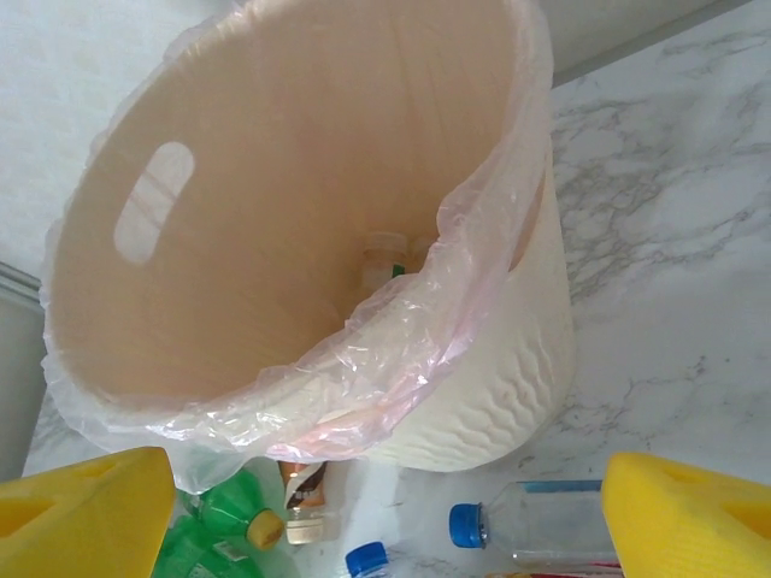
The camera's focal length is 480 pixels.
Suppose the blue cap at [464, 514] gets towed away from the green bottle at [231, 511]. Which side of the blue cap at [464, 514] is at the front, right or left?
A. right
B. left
A
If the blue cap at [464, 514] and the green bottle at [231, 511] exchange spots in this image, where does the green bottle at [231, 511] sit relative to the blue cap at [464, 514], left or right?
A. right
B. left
A
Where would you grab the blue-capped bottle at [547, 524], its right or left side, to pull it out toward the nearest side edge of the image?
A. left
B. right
B
